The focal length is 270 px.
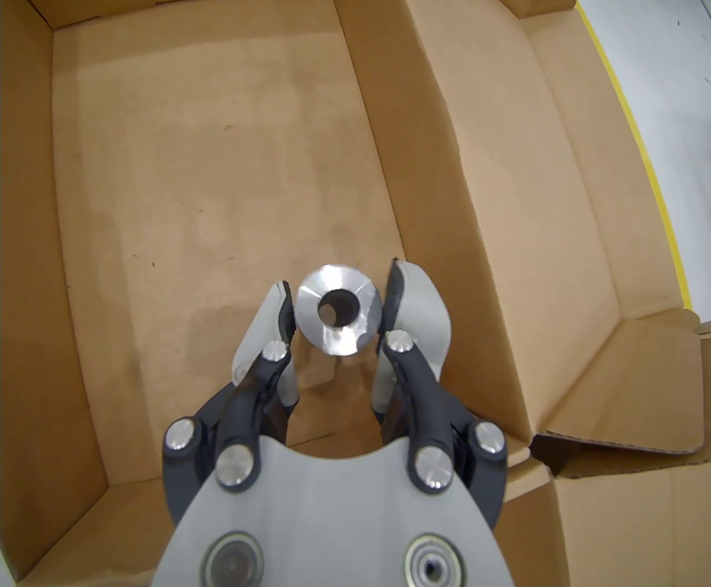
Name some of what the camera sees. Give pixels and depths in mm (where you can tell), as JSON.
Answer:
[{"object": "metal bush", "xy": [339, 319]}, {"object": "box", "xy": [194, 183], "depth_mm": 160}]

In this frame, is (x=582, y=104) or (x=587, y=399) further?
(x=582, y=104)

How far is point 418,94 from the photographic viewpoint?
128mm

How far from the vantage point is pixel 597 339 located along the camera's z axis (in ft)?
0.57

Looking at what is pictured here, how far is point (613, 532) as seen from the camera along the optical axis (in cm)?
12.6

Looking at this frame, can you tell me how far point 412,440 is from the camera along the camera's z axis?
63 mm

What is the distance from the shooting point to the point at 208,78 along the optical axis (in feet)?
0.55

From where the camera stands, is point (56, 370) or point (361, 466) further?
point (56, 370)

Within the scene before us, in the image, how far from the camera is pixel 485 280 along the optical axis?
0.378ft

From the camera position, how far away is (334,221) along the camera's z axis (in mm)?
171

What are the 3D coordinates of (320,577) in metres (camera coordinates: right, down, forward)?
(-0.005, 0.050, 0.042)

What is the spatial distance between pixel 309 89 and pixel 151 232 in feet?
0.45

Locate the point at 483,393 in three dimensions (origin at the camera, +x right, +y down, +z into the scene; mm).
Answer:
(68, 55, 131)

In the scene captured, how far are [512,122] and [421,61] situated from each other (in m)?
0.07

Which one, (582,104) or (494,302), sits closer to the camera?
(494,302)

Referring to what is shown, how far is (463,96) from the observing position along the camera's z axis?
0.409 feet

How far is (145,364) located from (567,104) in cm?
39.7

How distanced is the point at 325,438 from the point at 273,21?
11.13 inches
